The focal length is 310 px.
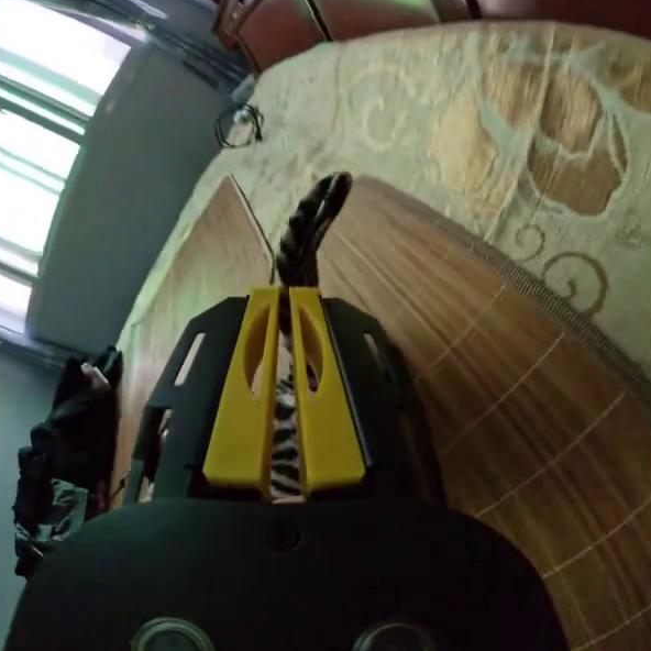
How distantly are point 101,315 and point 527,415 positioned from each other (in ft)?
8.26

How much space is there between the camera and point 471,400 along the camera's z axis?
207 mm

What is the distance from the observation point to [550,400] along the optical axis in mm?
166

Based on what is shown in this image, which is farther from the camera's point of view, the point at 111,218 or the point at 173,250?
the point at 111,218

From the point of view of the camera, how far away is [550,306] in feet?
0.59

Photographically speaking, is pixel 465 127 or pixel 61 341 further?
pixel 61 341

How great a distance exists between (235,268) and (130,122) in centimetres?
149.1

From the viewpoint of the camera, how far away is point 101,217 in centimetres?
149.6

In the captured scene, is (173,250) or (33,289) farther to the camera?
(33,289)

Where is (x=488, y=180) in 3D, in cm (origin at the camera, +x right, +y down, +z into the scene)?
(13.9, -11.7, 22.1)

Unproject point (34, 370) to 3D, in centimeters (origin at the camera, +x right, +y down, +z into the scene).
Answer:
(-243.8, 42.9, 185.3)

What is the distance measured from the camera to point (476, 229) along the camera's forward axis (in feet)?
0.77

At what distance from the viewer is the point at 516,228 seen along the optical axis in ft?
0.67

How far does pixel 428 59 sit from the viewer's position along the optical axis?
9.47 inches

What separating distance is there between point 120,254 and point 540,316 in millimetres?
2165

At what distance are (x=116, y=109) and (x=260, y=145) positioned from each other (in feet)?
4.14

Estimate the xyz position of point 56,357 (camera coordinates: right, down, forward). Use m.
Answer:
(-2.196, 0.308, 1.916)

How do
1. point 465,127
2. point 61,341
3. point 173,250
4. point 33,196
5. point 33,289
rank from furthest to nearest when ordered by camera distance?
point 61,341 > point 33,289 > point 33,196 > point 173,250 > point 465,127

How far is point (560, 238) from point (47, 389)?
10.077 feet

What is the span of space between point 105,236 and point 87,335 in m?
0.93

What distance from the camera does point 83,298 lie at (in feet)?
5.85

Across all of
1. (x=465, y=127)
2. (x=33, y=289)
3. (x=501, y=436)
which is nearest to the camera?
(x=501, y=436)

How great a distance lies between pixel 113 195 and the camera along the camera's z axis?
145.0 cm
